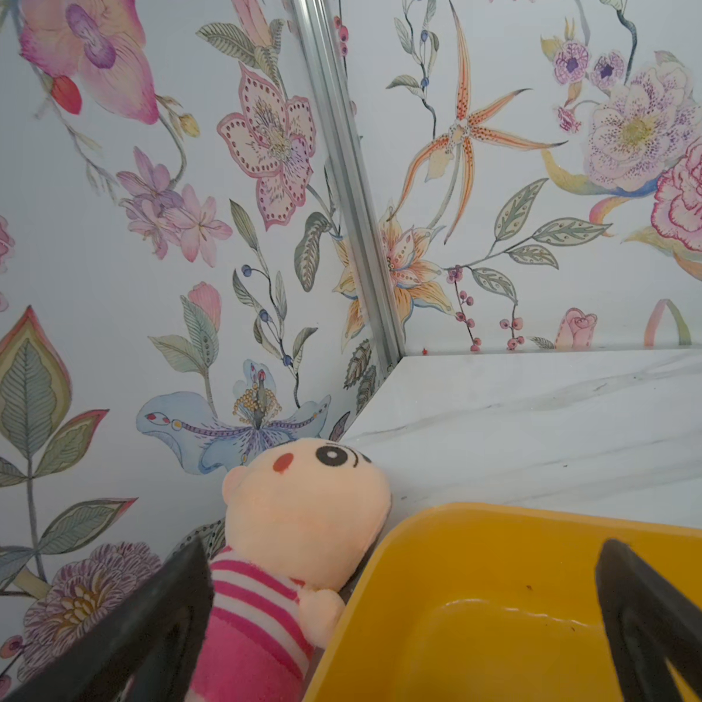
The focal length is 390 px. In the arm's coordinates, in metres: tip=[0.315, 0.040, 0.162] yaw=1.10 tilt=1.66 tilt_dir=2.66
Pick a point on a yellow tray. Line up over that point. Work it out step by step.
Yellow tray: at (474, 615)
Where the gripper would land: below the image
Error right in the image ≈ 0.014 m
Error up in the image ≈ 0.094 m
Image right, in the arm's axes = (cos(yaw), sin(yaw)) = (cos(1.10), sin(1.10)) = (0.454, 0.891)
Image up, in the arm's axes = (-sin(yaw), cos(yaw)) = (-0.891, 0.454)
Move = error right * image right + error up * image up = 0.014 * (0.454, 0.891) + 0.094 * (-0.891, 0.454) = (-0.077, 0.055) m
New position = tip + move = (0.315, 0.040) + (-0.077, 0.055) = (0.238, 0.095) m
Length of the move = sqrt((-0.077)^2 + 0.055^2) = 0.095 m
Lined up before the move (within 0.02 m)? 0.095 >= 0.02, so no
